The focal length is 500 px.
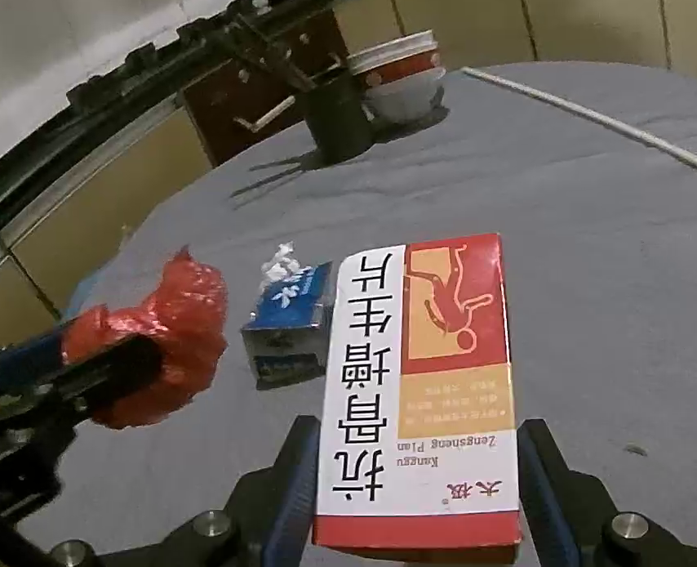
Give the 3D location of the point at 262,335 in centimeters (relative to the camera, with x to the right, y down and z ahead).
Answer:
(-5.7, 3.4, 32.8)

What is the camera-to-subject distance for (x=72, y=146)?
26.70 inches

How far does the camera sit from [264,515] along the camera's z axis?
0.080 metres

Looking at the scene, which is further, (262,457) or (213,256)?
(213,256)

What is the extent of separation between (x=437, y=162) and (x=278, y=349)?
0.923 feet

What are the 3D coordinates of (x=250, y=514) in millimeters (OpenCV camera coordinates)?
(-18, 40, 81)

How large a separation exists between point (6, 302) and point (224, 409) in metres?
0.486

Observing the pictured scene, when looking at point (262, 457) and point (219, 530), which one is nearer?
point (219, 530)

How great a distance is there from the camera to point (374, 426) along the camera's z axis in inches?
4.18

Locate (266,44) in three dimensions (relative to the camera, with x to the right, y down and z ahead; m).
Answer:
(-0.108, -0.293, 0.566)

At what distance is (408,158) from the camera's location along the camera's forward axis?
538mm

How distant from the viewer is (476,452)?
95mm

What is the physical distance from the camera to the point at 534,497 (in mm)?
87

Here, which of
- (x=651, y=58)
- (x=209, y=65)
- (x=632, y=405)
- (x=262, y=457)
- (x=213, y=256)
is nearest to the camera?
(x=632, y=405)

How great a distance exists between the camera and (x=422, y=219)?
1.419 ft

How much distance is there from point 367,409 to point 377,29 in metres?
1.554

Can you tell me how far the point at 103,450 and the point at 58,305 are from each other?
0.413m

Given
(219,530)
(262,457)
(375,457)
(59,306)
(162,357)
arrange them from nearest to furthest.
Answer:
(219,530), (375,457), (162,357), (262,457), (59,306)

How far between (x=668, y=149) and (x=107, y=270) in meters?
0.664

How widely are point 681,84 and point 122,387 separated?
24.98 inches

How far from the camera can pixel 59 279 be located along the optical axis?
0.674 metres

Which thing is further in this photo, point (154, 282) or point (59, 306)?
point (59, 306)

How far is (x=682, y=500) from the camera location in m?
0.176
